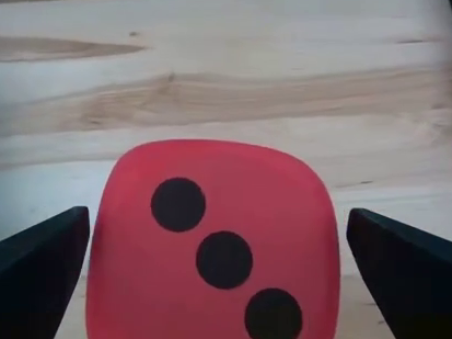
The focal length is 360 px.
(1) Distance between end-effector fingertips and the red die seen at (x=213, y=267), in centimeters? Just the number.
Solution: 1.4
